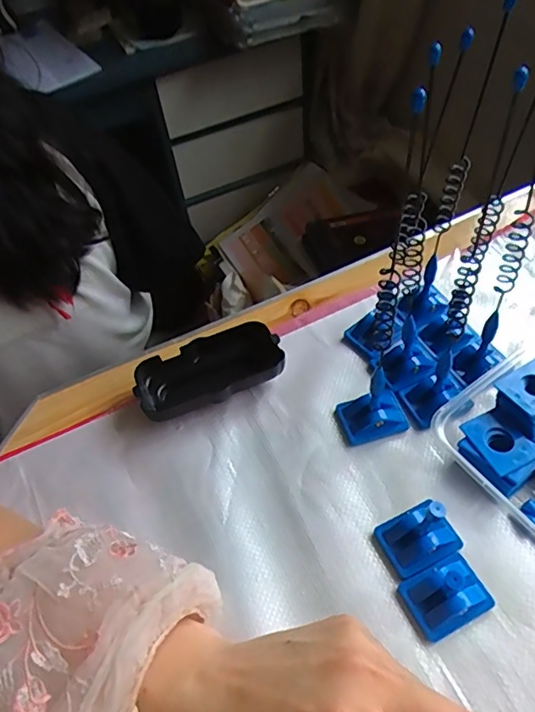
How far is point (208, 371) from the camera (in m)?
0.391
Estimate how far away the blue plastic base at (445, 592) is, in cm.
30.1
